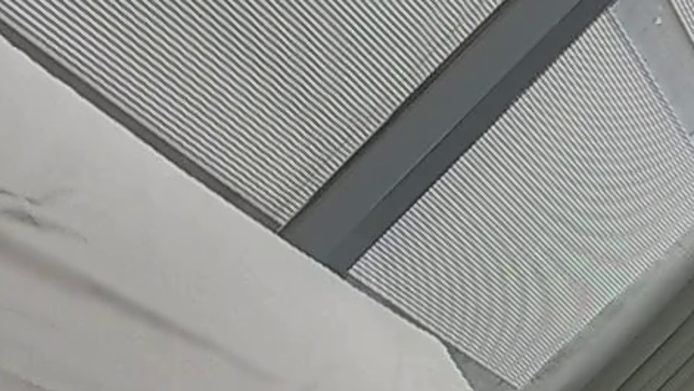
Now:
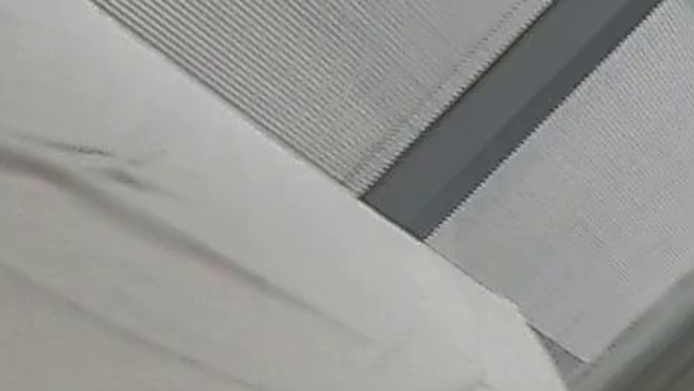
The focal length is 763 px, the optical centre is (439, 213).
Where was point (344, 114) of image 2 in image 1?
[266, 147]
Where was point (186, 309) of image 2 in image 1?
[85, 352]
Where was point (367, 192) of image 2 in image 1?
[287, 227]
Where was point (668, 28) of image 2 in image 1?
[594, 55]
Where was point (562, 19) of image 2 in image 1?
[485, 51]
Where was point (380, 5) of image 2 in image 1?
[302, 36]
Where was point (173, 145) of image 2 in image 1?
[82, 180]
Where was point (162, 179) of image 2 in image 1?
[68, 216]
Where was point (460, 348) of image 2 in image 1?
[380, 384]
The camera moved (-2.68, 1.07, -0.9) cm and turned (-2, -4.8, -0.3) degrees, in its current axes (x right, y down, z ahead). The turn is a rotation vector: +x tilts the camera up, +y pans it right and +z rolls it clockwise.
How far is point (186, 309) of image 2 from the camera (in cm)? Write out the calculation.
In image 1: (85, 352)
Lens distortion: too large to triangulate
Estimated depth ~ 60.5 cm
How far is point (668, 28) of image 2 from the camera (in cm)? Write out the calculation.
In image 1: (594, 55)
Lens distortion: too large to triangulate
Estimated depth ~ 149.6 cm
